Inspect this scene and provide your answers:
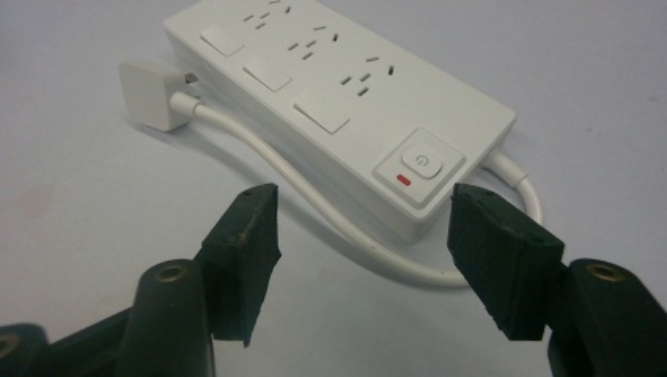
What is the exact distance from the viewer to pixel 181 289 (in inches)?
2.49

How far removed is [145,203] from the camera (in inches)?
7.28

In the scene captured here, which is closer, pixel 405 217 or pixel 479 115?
pixel 405 217

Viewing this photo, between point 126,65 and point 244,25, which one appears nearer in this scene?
point 126,65

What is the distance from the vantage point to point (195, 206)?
0.600 feet

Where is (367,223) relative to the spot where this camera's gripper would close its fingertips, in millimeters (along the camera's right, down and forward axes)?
(9, 9, 62)

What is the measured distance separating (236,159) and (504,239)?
0.510 feet

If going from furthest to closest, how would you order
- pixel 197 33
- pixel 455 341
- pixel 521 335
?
pixel 197 33 > pixel 455 341 > pixel 521 335

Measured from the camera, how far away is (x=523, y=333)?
7.4cm

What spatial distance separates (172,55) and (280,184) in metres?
0.142

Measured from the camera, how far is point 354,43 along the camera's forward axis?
20.7cm

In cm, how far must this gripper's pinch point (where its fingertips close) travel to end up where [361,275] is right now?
5.9

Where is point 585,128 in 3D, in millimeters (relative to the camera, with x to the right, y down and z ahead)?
(150, -36, 200)

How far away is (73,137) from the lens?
0.211 m

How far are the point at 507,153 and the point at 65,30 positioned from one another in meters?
0.335

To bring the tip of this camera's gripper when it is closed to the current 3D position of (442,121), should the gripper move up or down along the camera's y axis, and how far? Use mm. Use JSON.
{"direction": "up", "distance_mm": 43}

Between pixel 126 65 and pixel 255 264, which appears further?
pixel 126 65

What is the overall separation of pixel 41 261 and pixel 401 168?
0.184 m

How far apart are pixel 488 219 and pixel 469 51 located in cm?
19.5

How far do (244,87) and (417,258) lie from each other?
0.132 meters

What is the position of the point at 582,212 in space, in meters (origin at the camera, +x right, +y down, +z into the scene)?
(0.128, 0.012, 0.174)

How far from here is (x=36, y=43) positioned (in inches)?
10.22

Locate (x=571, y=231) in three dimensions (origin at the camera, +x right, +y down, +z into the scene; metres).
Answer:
(0.119, 0.021, 0.169)

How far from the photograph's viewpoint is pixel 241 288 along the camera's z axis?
0.071 meters

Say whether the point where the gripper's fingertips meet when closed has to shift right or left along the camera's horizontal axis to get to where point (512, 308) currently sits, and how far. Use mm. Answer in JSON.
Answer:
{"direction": "right", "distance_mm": 30}

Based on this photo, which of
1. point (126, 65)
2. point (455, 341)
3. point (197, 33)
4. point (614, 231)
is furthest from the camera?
point (197, 33)

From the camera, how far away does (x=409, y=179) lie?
15.5 cm
